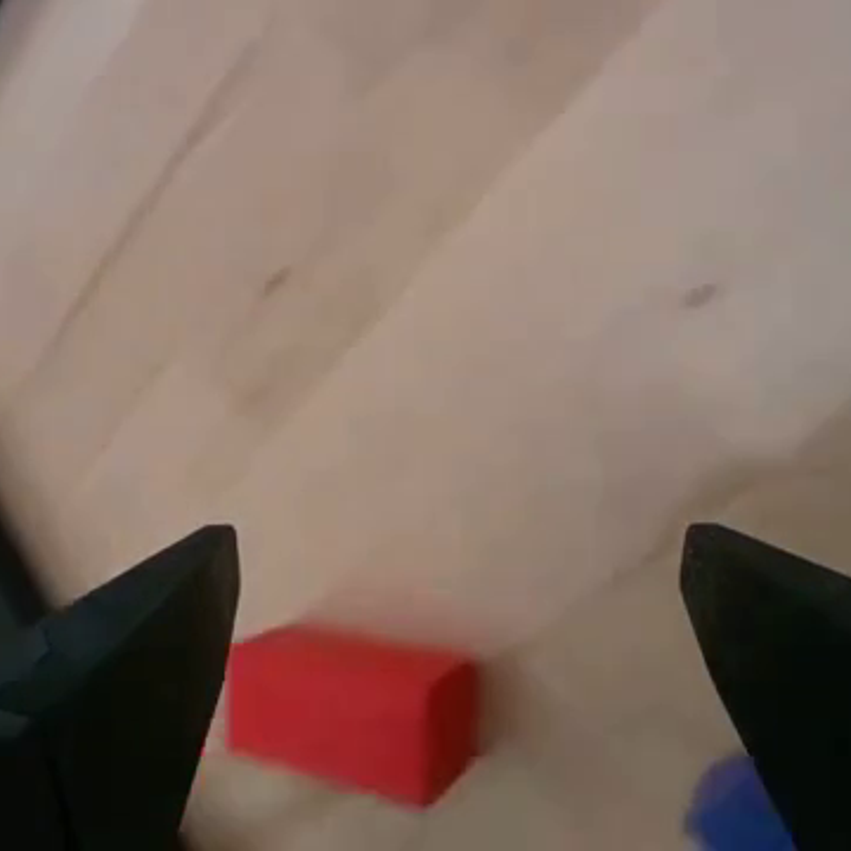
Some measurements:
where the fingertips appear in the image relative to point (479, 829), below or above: Above
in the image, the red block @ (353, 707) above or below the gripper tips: Below
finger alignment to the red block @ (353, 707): Left 0.017 metres, then down 0.069 metres
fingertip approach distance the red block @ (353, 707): 0.053 metres
